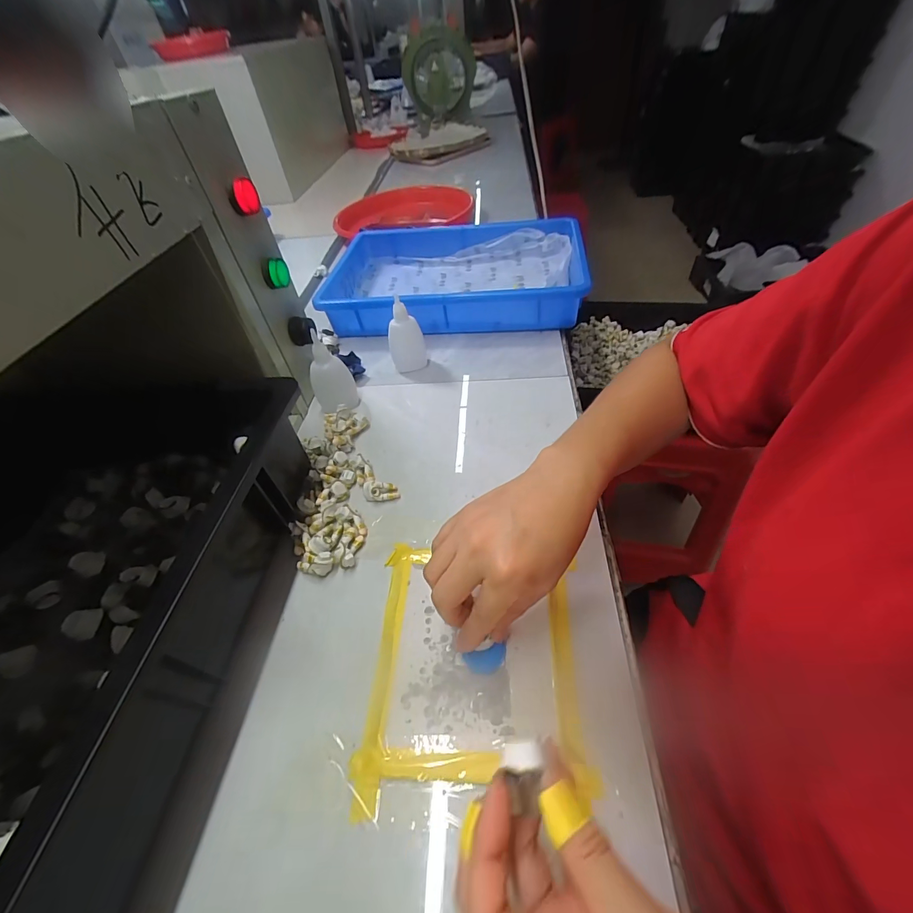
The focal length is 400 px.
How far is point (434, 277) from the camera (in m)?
0.557
